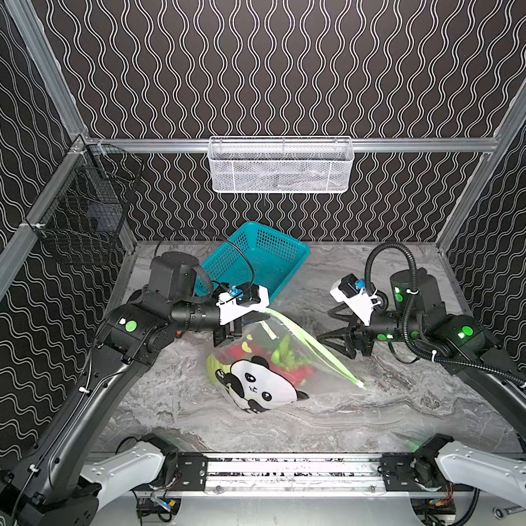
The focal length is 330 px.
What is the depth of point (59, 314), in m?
0.863
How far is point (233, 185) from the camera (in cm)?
91.8
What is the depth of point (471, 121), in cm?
92.0
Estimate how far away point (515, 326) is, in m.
0.878
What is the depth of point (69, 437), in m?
0.391
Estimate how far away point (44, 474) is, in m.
0.375
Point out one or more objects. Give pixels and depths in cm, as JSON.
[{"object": "white wire mesh basket", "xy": [281, 165], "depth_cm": 104.3}, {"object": "black wire mesh basket", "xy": [79, 221], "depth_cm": 95.5}, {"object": "silver base rail", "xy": [198, 475], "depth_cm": 75.5}]
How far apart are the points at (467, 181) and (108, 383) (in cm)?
116.0
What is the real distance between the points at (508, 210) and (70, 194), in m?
1.236
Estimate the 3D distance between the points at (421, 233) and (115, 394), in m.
1.167
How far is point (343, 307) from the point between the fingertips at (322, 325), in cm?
5.7
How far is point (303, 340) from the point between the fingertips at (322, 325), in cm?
7.1
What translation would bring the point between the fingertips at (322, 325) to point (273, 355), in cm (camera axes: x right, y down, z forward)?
-10.1, 5.7, -1.6
